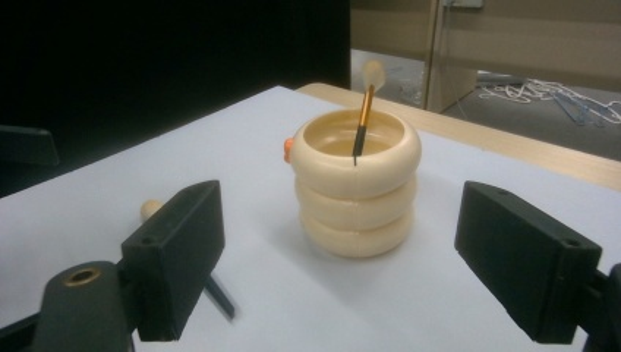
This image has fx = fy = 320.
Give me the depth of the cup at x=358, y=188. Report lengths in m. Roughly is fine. 0.22 m.
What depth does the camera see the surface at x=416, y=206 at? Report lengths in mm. 314 mm.
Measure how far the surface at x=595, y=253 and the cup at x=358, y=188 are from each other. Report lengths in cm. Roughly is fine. 16 cm.
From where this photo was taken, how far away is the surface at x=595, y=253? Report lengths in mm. 63 mm.
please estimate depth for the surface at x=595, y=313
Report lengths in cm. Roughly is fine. 6 cm.
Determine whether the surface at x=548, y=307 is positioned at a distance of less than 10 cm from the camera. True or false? True.
